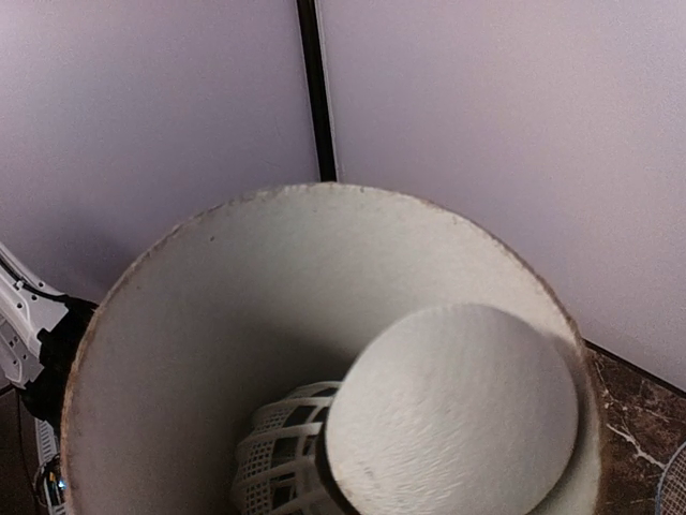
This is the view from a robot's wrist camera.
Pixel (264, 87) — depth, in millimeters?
741 millimeters.
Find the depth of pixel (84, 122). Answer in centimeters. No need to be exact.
Maybe 52 centimeters.
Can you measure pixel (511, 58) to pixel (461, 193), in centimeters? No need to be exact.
It's about 27 centimeters.
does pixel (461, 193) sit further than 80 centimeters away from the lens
no
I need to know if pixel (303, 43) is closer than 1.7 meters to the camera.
yes
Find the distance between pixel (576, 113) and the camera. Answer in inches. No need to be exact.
It's about 17 inches away.
